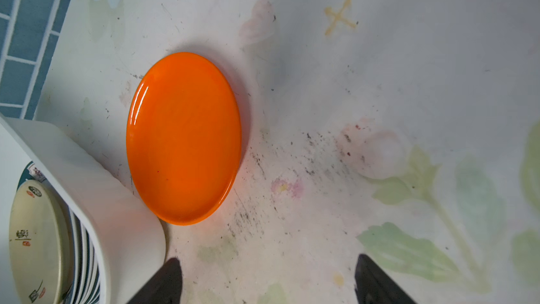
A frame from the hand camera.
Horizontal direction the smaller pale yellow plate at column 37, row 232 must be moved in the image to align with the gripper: right.
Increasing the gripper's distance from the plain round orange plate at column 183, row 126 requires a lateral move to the right.
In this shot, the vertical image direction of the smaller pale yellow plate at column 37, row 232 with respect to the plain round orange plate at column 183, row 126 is down.
